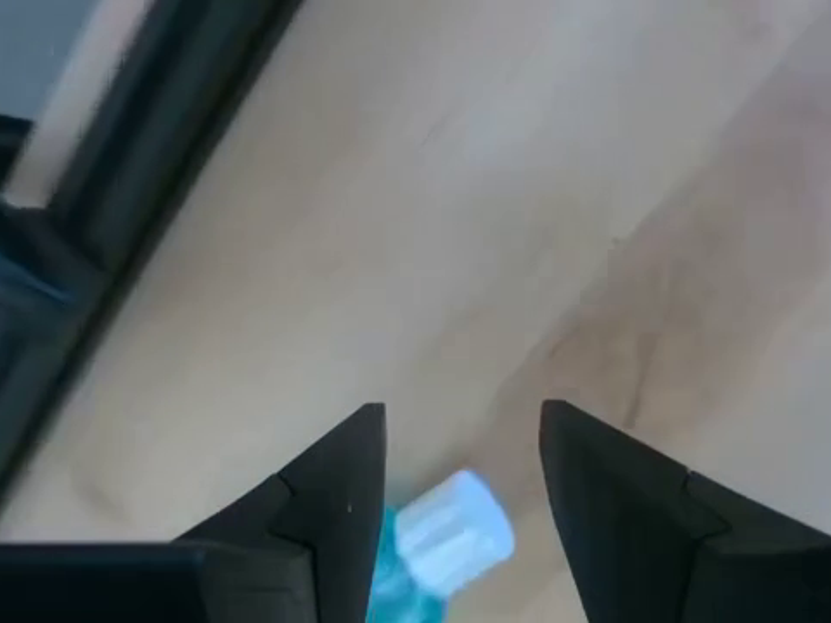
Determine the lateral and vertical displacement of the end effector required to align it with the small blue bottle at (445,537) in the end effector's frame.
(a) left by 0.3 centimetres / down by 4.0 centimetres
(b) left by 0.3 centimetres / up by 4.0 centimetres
a
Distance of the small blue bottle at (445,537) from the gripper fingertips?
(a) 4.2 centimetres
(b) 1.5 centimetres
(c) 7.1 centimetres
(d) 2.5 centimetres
a
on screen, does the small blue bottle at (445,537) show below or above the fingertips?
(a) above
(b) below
b
